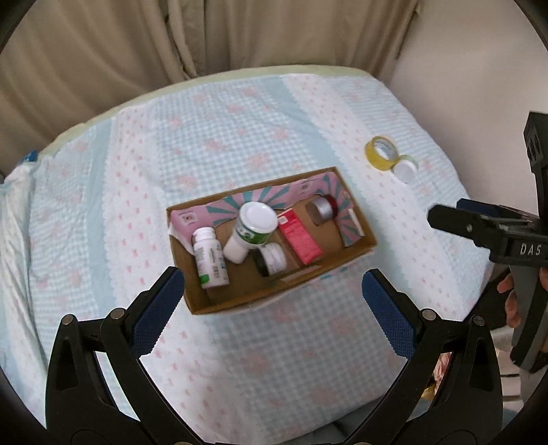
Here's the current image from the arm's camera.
<question>Camera-to-point x=246, y=107 range? Report lengths in centimeters. Don't use digits.</question>
<answer>Fifty-three centimetres.</answer>
<question>Point x=114, y=113 nearer to the lens than point x=394, y=258?</question>
<answer>No.</answer>
<question>What's the distance to point x=389, y=187 from the camera position? Report lengths in centimeters. Don't use digits.</question>
<answer>Forty-nine centimetres.</answer>
<question>What is the depth value of point x=452, y=180? Report lengths in centimeters. Don't use digits.</question>
<answer>Fifty-four centimetres.</answer>
<question>What's the range from the camera to point x=174, y=130? Report lengths in centimeters. Don't use digits.</question>
<answer>Forty-seven centimetres.</answer>
<question>Is point x=313, y=140 less than 20 centimetres away from where the picture was taken?</question>
<answer>No.</answer>
<question>Distance, point x=389, y=187 to point x=394, y=258? Report lengths in centimeters. Don't use digits.</question>
<answer>Nineteen centimetres.</answer>
<question>Estimate how far point x=313, y=140 lies from point x=174, y=130 in the physical scene. Report lengths in centimeters. Don't use digits.</question>
<answer>Thirty-six centimetres.</answer>
